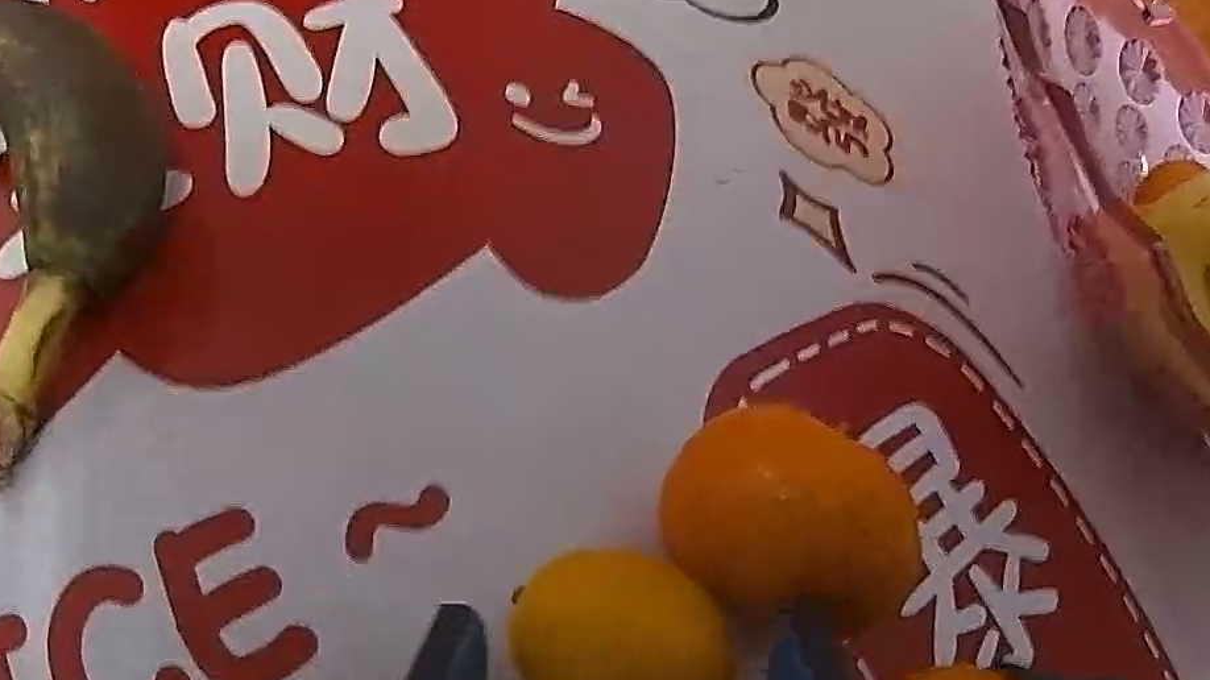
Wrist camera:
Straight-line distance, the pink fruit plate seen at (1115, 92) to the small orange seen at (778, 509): 284 mm.
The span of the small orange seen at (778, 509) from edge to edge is 34 mm.
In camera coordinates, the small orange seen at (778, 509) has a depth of 123 mm.
